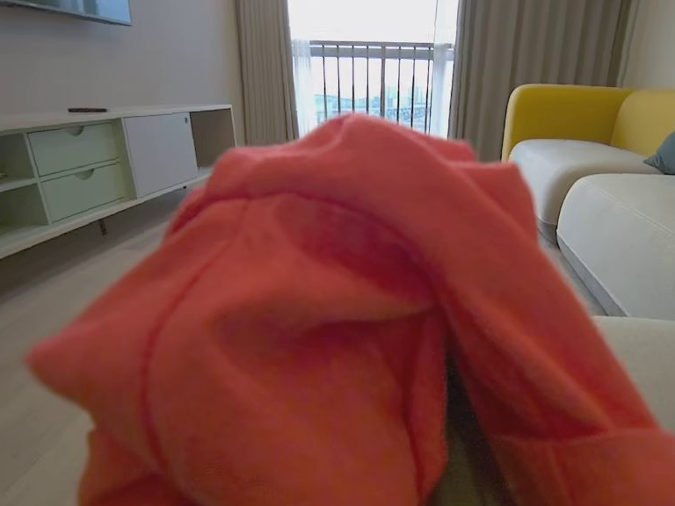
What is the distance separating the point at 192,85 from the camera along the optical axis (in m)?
2.904

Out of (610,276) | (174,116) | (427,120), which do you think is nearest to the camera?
(610,276)

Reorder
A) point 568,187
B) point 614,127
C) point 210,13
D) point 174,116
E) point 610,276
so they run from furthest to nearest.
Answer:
1. point 210,13
2. point 614,127
3. point 174,116
4. point 568,187
5. point 610,276

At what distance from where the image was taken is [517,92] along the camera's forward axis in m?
2.635

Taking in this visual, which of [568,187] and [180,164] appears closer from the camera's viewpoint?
[568,187]

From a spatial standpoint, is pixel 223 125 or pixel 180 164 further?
pixel 223 125

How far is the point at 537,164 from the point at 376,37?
2.129m

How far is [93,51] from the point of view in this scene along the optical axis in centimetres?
207.8

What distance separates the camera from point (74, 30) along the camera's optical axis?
6.460 ft

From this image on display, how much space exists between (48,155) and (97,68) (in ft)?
2.852

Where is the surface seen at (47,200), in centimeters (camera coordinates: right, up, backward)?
(-88.6, 16.0, -146.2)

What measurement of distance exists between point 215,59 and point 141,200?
5.624ft

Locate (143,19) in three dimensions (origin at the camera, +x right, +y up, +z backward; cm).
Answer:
(-99.2, 120.6, -240.0)

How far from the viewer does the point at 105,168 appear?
1.707 metres

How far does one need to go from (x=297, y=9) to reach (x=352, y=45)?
48.6 centimetres

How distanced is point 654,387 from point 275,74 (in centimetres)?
355.5

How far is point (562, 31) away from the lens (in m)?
3.176

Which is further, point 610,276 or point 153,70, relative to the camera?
point 153,70

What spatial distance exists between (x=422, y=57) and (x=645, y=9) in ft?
5.360

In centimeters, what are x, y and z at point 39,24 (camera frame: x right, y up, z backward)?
(-112.6, 87.3, -179.7)

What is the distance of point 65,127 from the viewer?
4.933ft

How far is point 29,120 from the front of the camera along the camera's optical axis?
137.8 cm

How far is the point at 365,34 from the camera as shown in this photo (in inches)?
138.42
